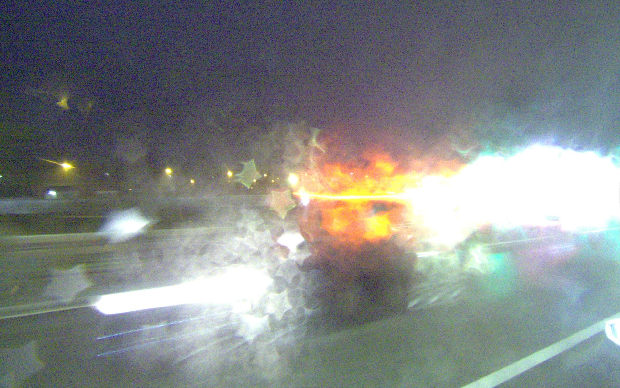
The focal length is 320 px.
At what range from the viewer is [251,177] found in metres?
16.0

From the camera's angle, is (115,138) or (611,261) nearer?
(611,261)

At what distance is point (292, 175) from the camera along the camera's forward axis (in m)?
15.4

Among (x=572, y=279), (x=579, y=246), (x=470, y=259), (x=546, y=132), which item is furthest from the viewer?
(x=546, y=132)

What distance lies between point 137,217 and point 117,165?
2.42 meters

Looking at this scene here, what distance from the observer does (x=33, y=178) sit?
9.96m

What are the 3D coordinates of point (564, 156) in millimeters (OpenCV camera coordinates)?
(16684, -2543, 21058)

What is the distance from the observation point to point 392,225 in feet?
14.1

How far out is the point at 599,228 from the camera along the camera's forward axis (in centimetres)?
1510

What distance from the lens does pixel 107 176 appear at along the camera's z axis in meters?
11.3

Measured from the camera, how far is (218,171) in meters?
11.9

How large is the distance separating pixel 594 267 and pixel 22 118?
14.8m

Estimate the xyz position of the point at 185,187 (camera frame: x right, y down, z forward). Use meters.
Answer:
(-4.59, -0.32, 11.50)

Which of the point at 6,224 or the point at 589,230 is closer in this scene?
the point at 6,224

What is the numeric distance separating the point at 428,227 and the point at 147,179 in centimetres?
1082

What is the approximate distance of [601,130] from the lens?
21785 millimetres

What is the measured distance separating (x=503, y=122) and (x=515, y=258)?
9.16 metres

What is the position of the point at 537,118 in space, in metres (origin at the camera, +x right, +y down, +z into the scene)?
(9.79, -3.26, 13.83)

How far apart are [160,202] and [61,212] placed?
8.53 feet

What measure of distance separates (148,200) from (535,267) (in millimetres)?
10413

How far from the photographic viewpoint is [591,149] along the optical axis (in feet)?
69.1

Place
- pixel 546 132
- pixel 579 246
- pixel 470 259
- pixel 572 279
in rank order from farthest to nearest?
pixel 546 132
pixel 579 246
pixel 572 279
pixel 470 259

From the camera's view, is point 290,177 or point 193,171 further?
point 290,177
